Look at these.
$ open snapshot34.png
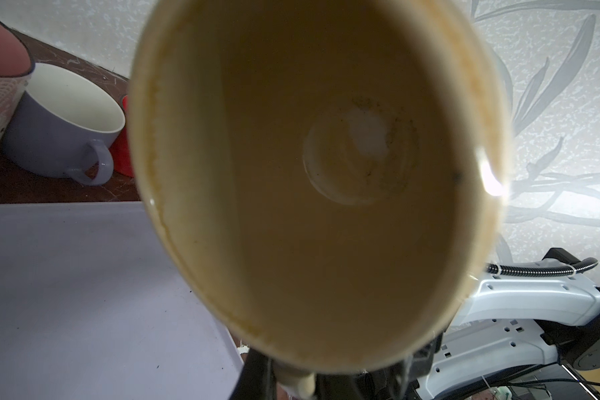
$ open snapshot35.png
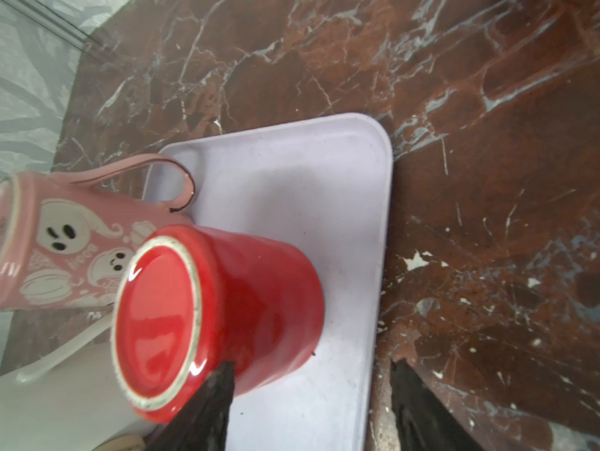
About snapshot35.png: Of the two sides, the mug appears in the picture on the left.
